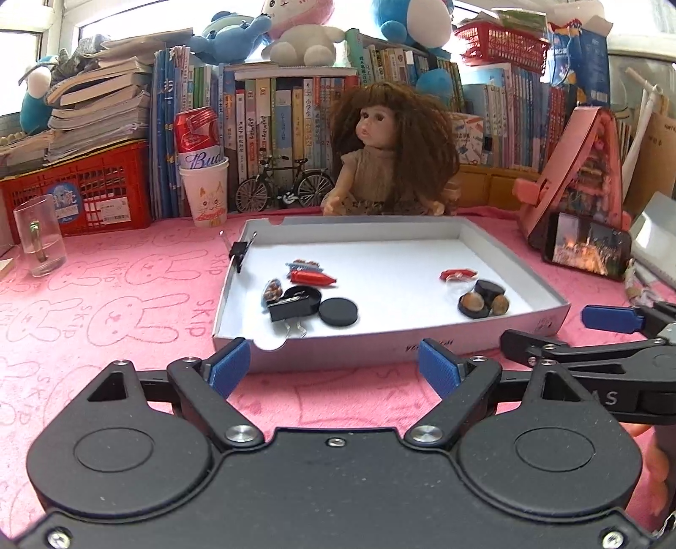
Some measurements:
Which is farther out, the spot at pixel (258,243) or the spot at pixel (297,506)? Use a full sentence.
Ranking the spot at pixel (258,243) and the spot at pixel (297,506) by depth, the farther comes out as the spot at pixel (258,243).
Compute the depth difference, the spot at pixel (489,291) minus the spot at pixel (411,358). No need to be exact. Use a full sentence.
The depth of the spot at pixel (489,291) exceeds that of the spot at pixel (411,358) by 7 centimetres.
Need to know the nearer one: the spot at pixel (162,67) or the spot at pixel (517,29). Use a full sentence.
When the spot at pixel (162,67) and the spot at pixel (517,29) are compared by distance to the camera, the closer is the spot at pixel (162,67).
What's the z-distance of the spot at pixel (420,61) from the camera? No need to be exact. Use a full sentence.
The distance from the camera to the spot at pixel (420,61) is 50 centimetres.
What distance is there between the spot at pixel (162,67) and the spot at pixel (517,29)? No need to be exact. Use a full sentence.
The spot at pixel (162,67) and the spot at pixel (517,29) sit about 69 centimetres from each other.
